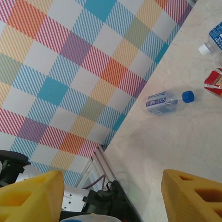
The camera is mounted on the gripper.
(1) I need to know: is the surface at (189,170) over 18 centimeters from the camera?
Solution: Yes.
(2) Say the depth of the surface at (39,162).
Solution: 75.6 centimeters.
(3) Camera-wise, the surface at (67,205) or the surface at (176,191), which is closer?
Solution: The surface at (176,191).
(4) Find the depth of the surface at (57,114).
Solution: 70.5 centimeters.
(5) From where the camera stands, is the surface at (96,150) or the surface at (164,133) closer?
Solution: The surface at (164,133).
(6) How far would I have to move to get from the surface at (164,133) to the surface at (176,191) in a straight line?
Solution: 49.9 centimeters.
